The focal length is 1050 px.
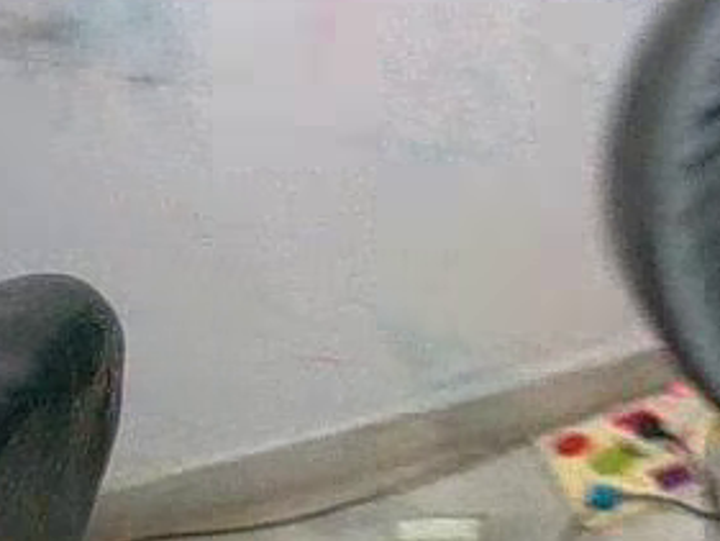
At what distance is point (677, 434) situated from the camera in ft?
4.25

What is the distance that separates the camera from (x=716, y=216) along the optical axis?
0.42 metres

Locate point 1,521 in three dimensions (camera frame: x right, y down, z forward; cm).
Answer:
(-2.4, 1.7, 7.0)

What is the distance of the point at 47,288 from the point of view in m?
0.09

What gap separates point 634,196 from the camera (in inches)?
16.92

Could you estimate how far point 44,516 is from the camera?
7.9 centimetres

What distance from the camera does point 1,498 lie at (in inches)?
2.73

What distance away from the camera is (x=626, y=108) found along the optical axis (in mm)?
446

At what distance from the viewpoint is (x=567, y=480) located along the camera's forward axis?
1290mm

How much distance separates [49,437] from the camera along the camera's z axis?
78mm
